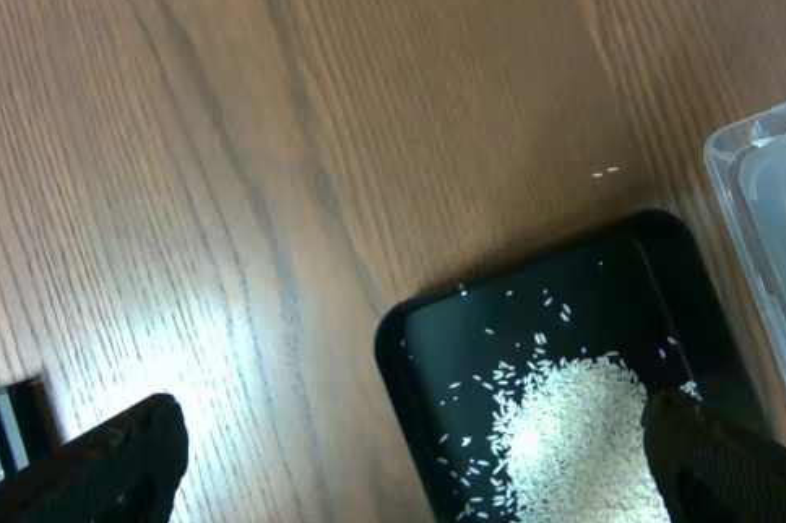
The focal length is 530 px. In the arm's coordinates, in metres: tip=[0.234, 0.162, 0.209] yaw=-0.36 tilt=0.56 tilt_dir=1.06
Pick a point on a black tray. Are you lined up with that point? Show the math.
Black tray: pixel (626, 273)
Going straight down, the gripper lands at: (372, 327)
Offset right in the picture: about 0.154 m
Offset up in the picture: about 0.034 m
Picture right, in the arm's axes = (cos(yaw), sin(yaw)) = (cos(-0.36), sin(-0.36)) = (0.936, -0.352)
Picture up, in the arm's axes = (-sin(yaw), cos(yaw)) = (0.352, 0.936)
Move = offset right * picture right + offset up * picture up = 0.154 * (0.936, -0.352) + 0.034 * (0.352, 0.936) = (0.156, -0.022) m
New position = tip + move = (0.234, 0.162) + (0.156, -0.022) = (0.390, 0.140) m
Distance to move = sqrt(0.156^2 + (-0.022)^2) = 0.158 m
Lined up (within 0.02 m)? 0.158 >= 0.02, so no
